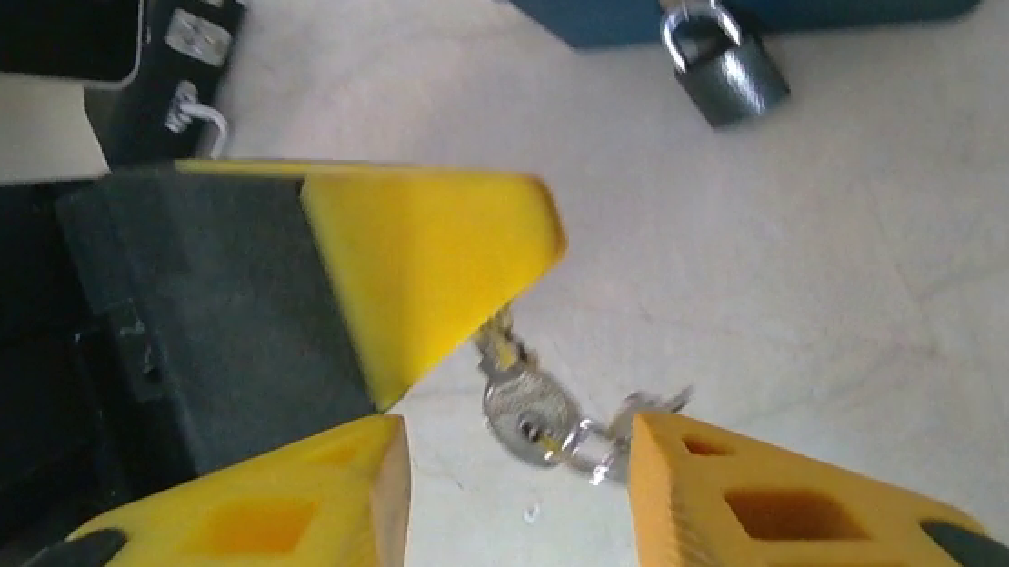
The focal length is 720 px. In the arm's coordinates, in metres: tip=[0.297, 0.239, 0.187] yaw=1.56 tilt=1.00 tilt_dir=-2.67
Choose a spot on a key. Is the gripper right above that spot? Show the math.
Key: at (531, 417)
Going straight down, the gripper lands at: (842, 459)
Offset right in the picture ≈ -0.013 m
Offset up in the picture ≈ 0.007 m
Picture right, in the arm's axes = (cos(yaw), sin(yaw)) = (cos(1.56), sin(1.56)) = (0.011, 1.000)
Picture up, in the arm's axes = (-sin(yaw), cos(yaw)) = (-1.000, 0.011)
Move = offset right · picture right + offset up · picture up = -0.013 · (0.011, 1.000) + 0.007 · (-1.000, 0.011) = (-0.007, -0.013) m
New position = tip + move = (0.297, 0.239) + (-0.007, -0.013) = (0.290, 0.226) m
Length of the move = √((-0.007)² + (-0.013)²) = 0.015 m
Lined up (within 0.02 m)? 0.015 < 0.02, so yes
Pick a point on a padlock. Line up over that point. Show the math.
Padlock: at (724, 73)
Going straight down, the gripper lands at: (842, 459)
Offset right in the picture ≈ -0.010 m
Offset up in the picture ≈ 0.130 m
Picture right, in the arm's axes = (cos(yaw), sin(yaw)) = (cos(1.56), sin(1.56)) = (0.011, 1.000)
Picture up, in the arm's axes = (-sin(yaw), cos(yaw)) = (-1.000, 0.011)
Move = offset right · picture right + offset up · picture up = -0.010 · (0.011, 1.000) + 0.130 · (-1.000, 0.011) = (-0.130, -0.009) m
New position = tip + move = (0.297, 0.239) + (-0.130, -0.009) = (0.167, 0.230) m
Length of the move = √((-0.130)² + (-0.009)²) = 0.130 m
Already lined up (within 0.02 m)? 0.130 ≥ 0.02, so no
